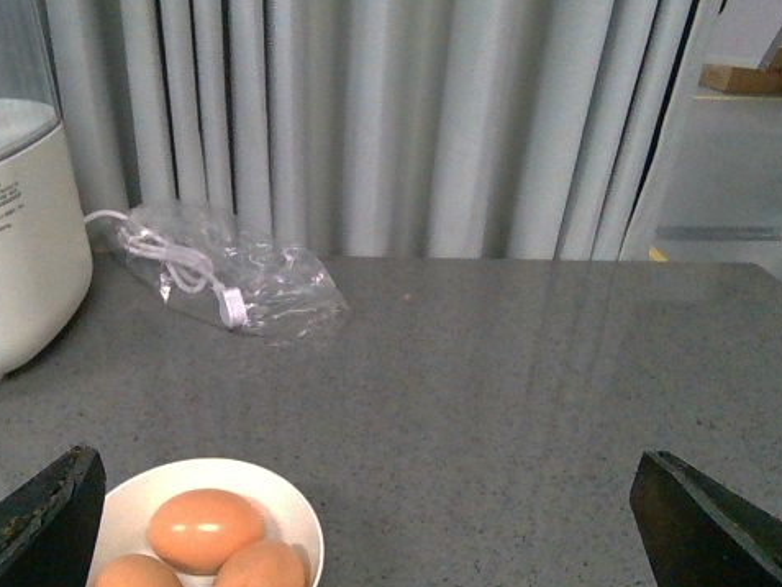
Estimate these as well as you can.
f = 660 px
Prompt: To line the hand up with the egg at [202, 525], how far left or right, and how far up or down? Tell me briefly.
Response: The move is 59 millimetres to the left and 177 millimetres down.

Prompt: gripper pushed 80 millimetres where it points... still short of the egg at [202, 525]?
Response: yes

